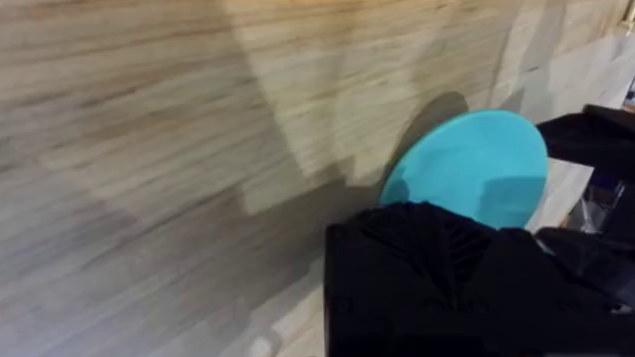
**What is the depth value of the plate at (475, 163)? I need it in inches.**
The depth is 8.2 in.

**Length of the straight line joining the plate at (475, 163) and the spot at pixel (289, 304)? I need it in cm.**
approx 12.9 cm

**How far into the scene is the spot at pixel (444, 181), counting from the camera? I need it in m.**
About 0.207 m from the camera.

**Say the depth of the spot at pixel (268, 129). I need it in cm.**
It's roughly 12.6 cm from the lens.

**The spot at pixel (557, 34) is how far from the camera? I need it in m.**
I'd say 0.312 m.

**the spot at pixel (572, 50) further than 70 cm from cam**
No.

